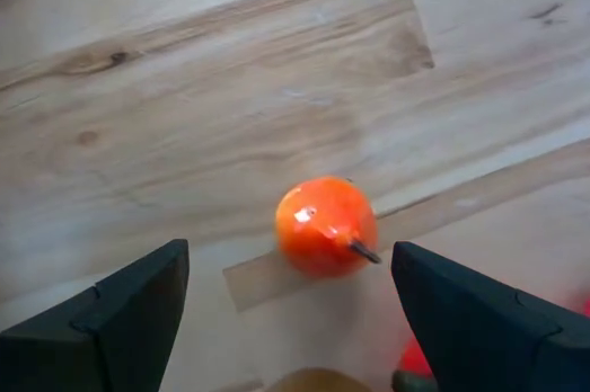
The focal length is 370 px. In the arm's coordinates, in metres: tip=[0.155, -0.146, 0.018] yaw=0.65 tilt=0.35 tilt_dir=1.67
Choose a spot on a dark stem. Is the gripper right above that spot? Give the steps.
Dark stem: at (364, 251)
Going straight down, the gripper lands at: (287, 254)
Error right in the image ≈ 0.021 m
Error up in the image ≈ 0.001 m
Image right, in the arm's axes = (cos(yaw), sin(yaw)) = (cos(0.65), sin(0.65)) = (0.796, 0.605)
Image up, in the arm's axes = (-sin(yaw), cos(yaw)) = (-0.605, 0.796)
Move = error right × image right + error up × image up = 0.021 × (0.796, 0.605) + 0.001 × (-0.605, 0.796) = (0.016, 0.014) m
Goal = tip + move = (0.155, -0.146) + (0.016, 0.014) = (0.171, -0.132) m
Length of the move = √(0.016² + 0.014²) = 0.021 m
Lined up (within 0.02 m)? 0.021 ≥ 0.02, so no
